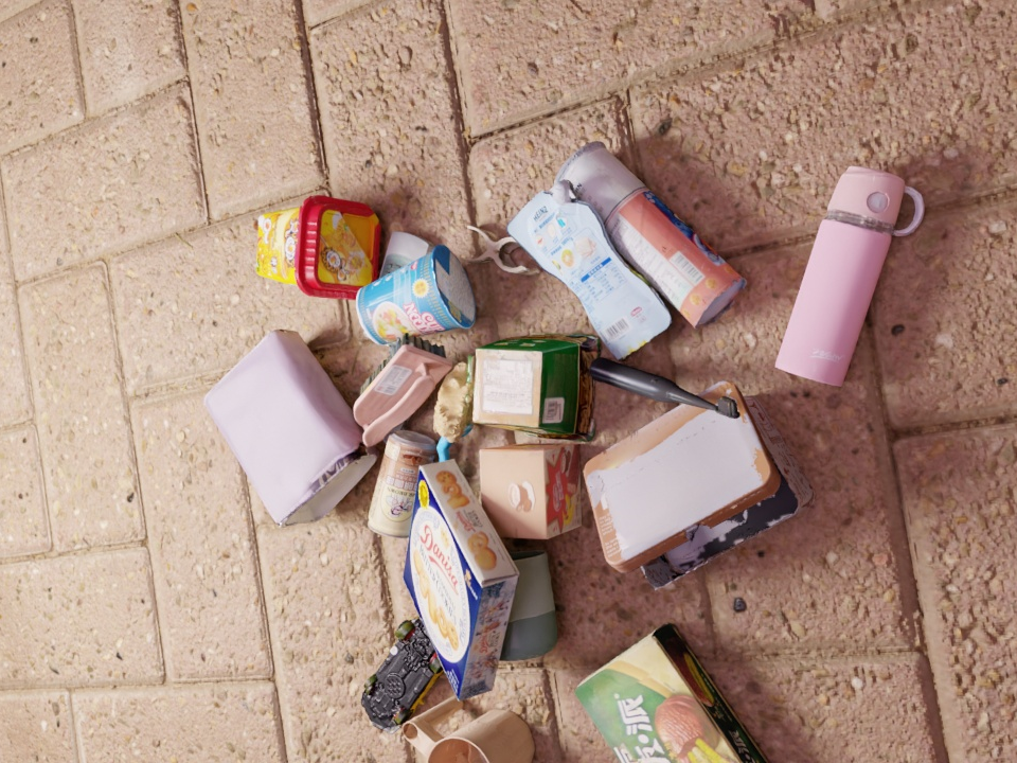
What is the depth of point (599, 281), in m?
0.98
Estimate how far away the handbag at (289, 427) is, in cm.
117.8
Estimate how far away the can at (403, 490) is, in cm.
113.4
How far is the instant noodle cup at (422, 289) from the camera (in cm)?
109.3
